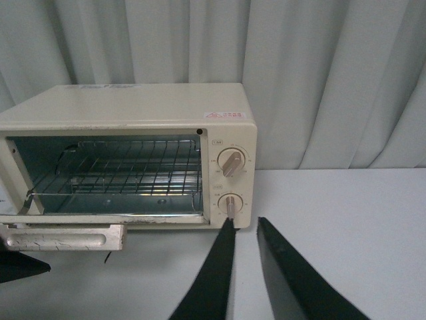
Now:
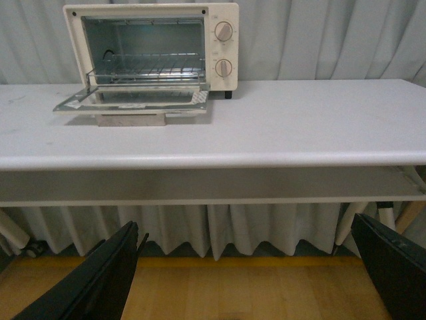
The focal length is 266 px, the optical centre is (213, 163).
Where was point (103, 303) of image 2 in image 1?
on the gripper
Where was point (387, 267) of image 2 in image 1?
on the gripper
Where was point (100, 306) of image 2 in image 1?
on the gripper
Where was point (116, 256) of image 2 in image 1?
on the gripper
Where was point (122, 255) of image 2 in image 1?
on the gripper
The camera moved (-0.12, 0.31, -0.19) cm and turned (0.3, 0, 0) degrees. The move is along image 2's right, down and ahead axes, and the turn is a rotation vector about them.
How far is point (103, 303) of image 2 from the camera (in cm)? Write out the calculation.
Same point in image 1: it moves with the camera, so can't triangulate
Estimated depth ≈ 7.5 cm
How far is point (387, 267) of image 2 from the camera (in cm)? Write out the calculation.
Same point in image 1: it moves with the camera, so can't triangulate
Estimated depth ≈ 8.2 cm
